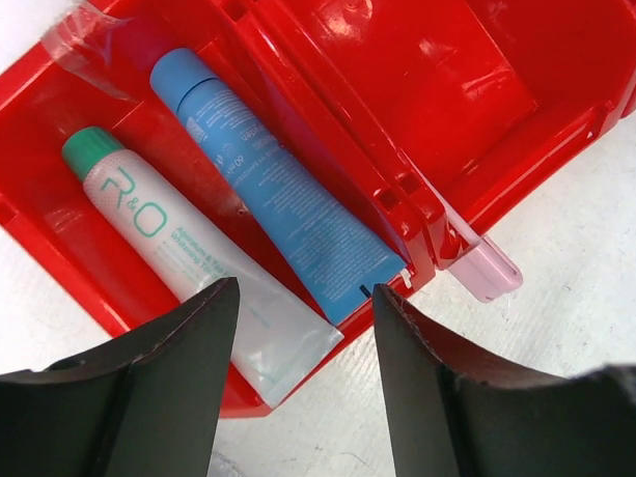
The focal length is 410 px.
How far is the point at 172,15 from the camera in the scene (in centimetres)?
16.4

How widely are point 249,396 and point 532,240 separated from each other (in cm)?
18.7

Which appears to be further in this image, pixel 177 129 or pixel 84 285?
pixel 177 129

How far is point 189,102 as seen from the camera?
0.188 meters

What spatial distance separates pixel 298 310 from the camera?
7.65 inches

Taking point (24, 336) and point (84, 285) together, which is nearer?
point (84, 285)

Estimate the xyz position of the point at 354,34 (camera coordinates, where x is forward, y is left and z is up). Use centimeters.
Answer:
(22.0, -2.0, 11.0)

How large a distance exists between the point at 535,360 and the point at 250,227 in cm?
19.8

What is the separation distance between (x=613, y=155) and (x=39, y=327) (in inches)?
13.82

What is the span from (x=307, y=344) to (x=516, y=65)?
189mm

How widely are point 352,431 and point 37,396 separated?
0.240 meters

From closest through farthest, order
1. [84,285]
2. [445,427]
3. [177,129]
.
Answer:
1. [445,427]
2. [84,285]
3. [177,129]

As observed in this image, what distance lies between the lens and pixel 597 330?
0.848 feet

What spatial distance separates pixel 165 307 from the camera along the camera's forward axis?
0.183 metres

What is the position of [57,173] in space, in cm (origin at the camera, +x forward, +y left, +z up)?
(18.5, 11.9, 3.0)

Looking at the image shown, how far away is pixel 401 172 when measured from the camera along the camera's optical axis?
0.155m

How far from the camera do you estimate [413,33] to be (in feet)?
0.731

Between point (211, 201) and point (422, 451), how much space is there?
178 mm

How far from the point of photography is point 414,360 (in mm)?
88

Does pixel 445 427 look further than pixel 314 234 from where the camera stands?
No

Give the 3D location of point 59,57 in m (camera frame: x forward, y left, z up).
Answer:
(0.140, 0.089, 0.063)

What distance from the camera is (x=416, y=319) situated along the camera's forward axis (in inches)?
4.14

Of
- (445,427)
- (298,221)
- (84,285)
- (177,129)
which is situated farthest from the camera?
(177,129)
